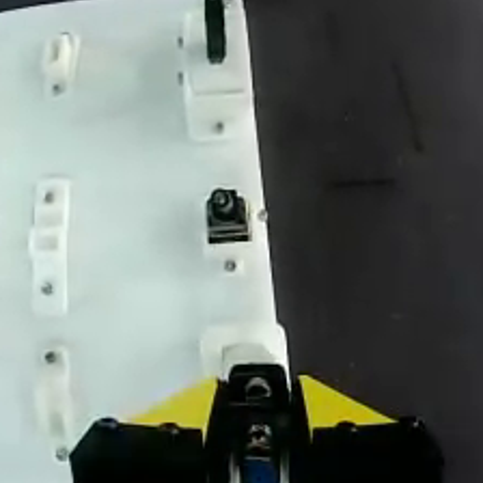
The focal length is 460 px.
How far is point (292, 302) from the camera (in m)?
0.20
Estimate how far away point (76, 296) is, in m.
0.18
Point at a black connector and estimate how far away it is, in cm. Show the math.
Pixel: (229, 216)
Edge pixels: (225, 187), (229, 241)
Size in the image = sqrt((229 - 225)^2 + (241 - 187)^2) = 54 px
True size: about 2.1 cm
Distance = focal length * true size / size in the image = 460 * 2.1 / 54 = 17.9 cm
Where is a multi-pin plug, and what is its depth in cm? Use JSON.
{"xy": [255, 466], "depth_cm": 9.4}
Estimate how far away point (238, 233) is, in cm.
17.5
